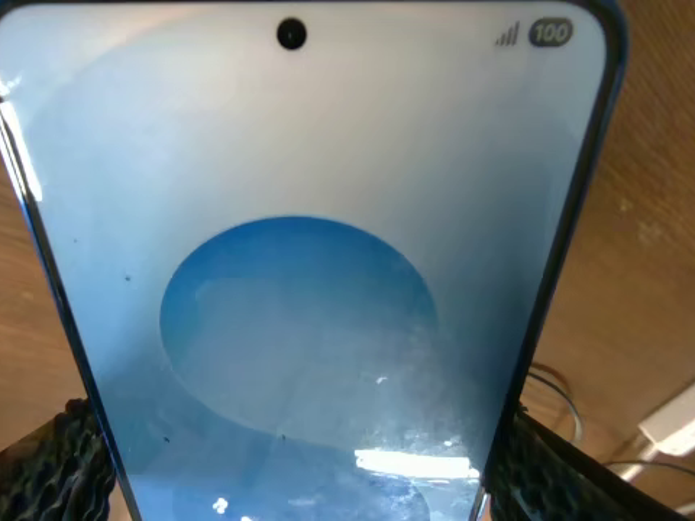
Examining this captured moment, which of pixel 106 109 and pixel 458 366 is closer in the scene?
pixel 106 109

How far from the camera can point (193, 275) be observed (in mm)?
67

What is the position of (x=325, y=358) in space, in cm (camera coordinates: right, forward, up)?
(-0.4, 7.5, -1.6)

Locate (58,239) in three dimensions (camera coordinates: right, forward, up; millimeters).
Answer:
(-41, 63, 3)

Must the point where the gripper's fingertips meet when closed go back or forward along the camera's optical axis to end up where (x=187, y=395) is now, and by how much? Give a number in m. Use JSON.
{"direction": "back", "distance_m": 0.017}

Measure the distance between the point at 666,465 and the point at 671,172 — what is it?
1.386ft

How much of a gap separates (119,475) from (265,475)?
0.094ft

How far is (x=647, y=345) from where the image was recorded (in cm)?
40.8

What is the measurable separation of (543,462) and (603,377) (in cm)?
39.4

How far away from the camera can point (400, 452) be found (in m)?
0.087

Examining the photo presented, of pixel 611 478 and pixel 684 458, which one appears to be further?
pixel 684 458

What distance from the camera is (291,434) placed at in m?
0.083

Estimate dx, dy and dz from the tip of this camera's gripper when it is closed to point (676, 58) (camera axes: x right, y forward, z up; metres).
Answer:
(0.179, 0.161, 0.139)

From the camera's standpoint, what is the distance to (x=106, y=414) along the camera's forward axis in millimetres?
80

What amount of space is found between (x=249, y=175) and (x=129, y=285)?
0.99 inches

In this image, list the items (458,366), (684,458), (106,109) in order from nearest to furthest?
1. (106,109)
2. (458,366)
3. (684,458)

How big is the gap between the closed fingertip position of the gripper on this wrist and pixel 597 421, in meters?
0.457

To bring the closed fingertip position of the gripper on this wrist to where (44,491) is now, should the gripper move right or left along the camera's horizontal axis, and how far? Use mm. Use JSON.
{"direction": "left", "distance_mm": 36}

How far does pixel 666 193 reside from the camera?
12.23 inches

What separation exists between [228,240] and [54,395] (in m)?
0.276

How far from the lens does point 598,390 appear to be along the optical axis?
42.9 centimetres

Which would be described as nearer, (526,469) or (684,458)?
(526,469)

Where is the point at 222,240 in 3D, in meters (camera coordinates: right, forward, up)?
(-0.018, 0.064, 0.003)

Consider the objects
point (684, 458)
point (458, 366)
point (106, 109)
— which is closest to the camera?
point (106, 109)

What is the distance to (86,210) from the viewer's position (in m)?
0.061

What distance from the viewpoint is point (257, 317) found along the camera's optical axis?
7.1 centimetres
